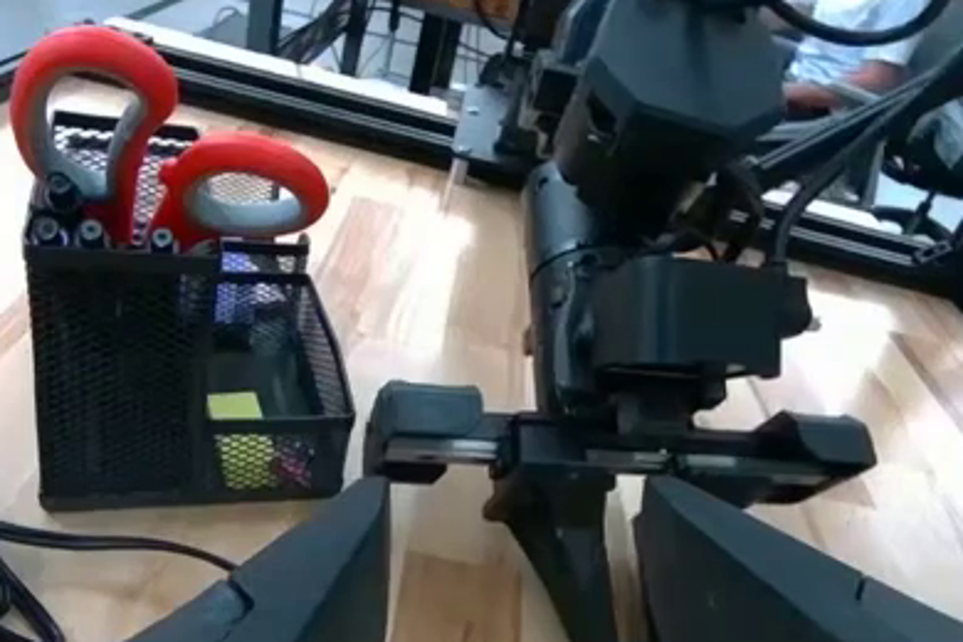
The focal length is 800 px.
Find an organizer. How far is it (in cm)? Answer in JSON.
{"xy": [188, 369], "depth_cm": 25.3}
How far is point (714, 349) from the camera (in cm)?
23.2
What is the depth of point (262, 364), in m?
0.35
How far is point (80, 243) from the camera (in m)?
0.22
